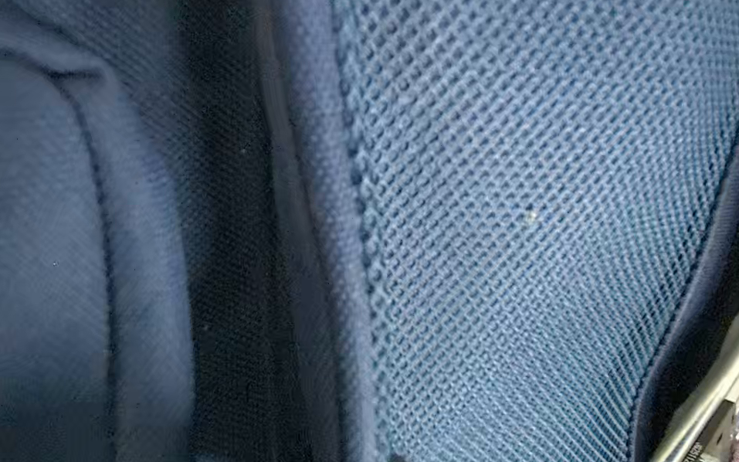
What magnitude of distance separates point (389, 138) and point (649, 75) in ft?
0.16

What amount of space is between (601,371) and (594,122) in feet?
0.18

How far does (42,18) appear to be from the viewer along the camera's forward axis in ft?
0.19

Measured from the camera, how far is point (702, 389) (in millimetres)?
139

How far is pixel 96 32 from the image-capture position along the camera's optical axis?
2.39 inches

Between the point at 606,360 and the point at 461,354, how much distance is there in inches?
1.71

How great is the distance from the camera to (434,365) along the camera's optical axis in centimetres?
8.5

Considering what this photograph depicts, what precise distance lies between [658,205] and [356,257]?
0.220ft

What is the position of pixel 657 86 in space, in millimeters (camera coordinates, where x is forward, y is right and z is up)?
(86, 48, 23)

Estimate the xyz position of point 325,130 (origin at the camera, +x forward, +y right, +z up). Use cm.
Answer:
(6.2, -0.5, 1.1)

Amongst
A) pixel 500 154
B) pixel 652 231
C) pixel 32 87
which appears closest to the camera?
pixel 32 87

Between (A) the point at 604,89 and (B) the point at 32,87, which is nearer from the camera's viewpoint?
(B) the point at 32,87

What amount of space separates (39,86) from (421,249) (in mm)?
51

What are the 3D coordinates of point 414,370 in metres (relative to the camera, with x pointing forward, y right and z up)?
(0.083, 0.007, -0.020)

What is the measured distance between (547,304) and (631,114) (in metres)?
0.03

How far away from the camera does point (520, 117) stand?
0.07 meters

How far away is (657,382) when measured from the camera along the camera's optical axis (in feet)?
0.42

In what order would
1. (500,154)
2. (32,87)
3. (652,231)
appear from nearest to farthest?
1. (32,87)
2. (500,154)
3. (652,231)

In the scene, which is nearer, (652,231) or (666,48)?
(666,48)

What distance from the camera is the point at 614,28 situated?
76mm

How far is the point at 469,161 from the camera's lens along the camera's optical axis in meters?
0.07

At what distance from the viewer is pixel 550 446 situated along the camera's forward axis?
110 millimetres
